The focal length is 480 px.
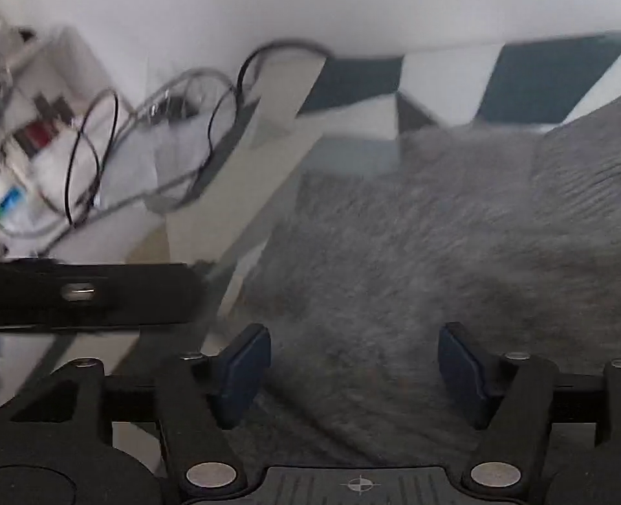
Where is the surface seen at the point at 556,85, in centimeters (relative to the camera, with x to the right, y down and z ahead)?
(15.7, -10.5, 26.7)

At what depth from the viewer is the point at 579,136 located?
18.6 cm

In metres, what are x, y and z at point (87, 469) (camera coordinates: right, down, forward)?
(-0.032, 0.031, 0.059)

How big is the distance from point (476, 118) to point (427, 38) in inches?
5.40

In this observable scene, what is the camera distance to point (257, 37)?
0.472 meters

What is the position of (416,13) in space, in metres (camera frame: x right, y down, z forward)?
(0.088, -0.202, 0.367)

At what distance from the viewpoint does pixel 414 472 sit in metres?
0.061

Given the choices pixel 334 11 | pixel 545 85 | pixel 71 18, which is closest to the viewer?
pixel 545 85

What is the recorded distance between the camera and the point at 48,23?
59.7 centimetres

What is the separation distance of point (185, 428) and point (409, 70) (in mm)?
364

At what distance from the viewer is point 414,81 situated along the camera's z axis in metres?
0.356

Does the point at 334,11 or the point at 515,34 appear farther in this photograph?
the point at 334,11

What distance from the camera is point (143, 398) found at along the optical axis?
8.2 cm

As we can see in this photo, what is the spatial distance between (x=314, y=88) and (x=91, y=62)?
401 millimetres

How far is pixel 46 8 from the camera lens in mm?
574

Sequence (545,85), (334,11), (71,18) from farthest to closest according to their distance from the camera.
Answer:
(71,18)
(334,11)
(545,85)

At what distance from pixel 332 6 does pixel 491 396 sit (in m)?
0.406

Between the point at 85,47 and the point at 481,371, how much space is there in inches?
27.61

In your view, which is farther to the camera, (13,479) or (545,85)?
(545,85)

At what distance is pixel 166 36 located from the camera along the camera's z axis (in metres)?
0.527

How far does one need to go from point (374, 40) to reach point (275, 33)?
10.9cm

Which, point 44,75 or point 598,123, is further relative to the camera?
point 44,75

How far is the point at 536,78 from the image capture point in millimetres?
282
